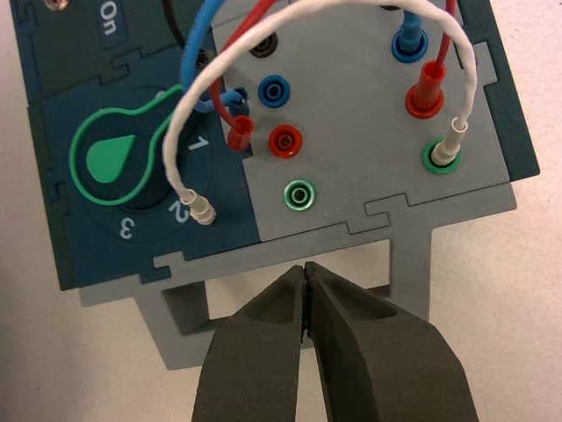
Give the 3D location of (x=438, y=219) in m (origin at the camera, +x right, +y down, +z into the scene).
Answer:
(0.059, 0.003, 0.140)

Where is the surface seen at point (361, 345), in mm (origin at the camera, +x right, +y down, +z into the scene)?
(16, 28, 76)

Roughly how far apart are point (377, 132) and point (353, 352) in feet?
0.30

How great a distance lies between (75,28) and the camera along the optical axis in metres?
0.18

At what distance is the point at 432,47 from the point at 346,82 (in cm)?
3.4

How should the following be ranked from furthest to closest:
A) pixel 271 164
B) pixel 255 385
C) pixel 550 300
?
pixel 550 300 > pixel 271 164 > pixel 255 385

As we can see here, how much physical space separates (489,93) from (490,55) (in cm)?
1.4

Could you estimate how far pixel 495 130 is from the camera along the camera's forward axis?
13.5 cm

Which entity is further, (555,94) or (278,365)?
(555,94)

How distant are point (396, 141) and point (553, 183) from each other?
4.79 inches

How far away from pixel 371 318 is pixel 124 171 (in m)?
0.13

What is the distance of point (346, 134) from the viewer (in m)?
0.15

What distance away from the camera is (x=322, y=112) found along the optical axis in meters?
0.15

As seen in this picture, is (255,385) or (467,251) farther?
(467,251)

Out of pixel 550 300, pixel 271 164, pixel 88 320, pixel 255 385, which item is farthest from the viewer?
pixel 88 320

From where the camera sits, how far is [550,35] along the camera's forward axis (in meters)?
0.20

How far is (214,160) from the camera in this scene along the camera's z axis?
0.16 meters

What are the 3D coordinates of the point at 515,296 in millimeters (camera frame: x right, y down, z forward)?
(131, 48, 206)

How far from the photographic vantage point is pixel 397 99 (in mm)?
144

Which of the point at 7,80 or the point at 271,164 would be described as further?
the point at 7,80

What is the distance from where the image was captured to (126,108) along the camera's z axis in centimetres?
17.2

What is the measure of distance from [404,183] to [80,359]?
27.6cm

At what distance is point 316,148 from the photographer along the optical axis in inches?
5.94
